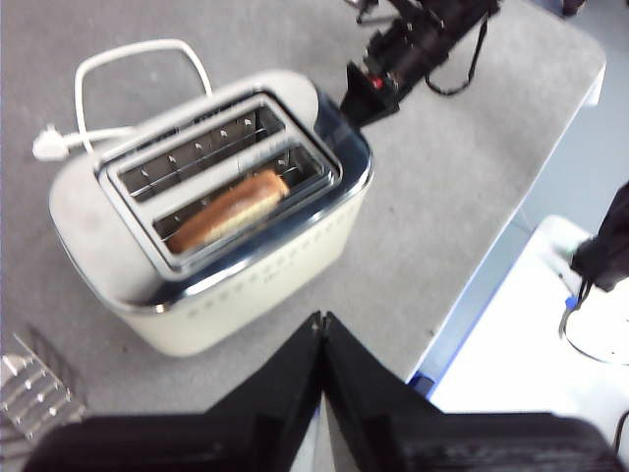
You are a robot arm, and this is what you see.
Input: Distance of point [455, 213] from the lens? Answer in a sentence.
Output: Point [455, 213] lies at roughly 0.579 meters from the camera.
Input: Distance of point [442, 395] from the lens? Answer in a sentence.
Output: Point [442, 395] lies at roughly 0.493 meters from the camera.
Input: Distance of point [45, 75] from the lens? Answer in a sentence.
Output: Point [45, 75] lies at roughly 0.605 meters from the camera.
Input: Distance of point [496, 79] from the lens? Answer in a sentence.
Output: Point [496, 79] lies at roughly 0.691 meters from the camera.
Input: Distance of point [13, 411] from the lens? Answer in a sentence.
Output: Point [13, 411] lies at roughly 0.430 meters from the camera.
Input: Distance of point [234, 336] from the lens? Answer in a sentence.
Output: Point [234, 336] lies at roughly 0.482 meters from the camera.
